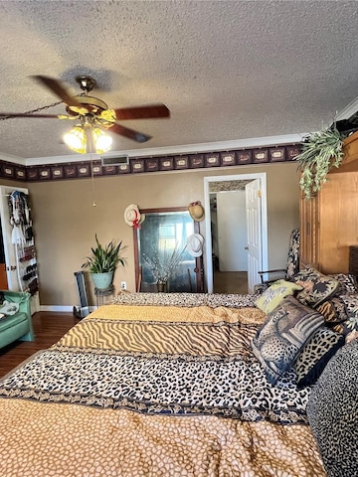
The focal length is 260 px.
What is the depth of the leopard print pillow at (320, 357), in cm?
127.7
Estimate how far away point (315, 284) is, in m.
1.852
